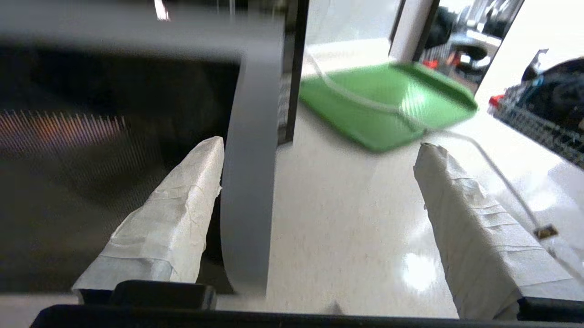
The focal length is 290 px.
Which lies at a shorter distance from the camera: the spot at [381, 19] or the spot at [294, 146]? spot at [294, 146]
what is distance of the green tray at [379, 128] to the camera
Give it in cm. 59.8
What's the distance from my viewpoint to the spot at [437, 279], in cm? 36.7
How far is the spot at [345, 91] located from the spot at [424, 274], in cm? 45.3
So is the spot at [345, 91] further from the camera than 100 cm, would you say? No
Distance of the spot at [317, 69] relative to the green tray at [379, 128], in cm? 25.6
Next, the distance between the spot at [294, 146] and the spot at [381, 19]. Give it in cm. 52.5
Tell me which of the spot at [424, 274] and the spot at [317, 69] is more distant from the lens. spot at [317, 69]
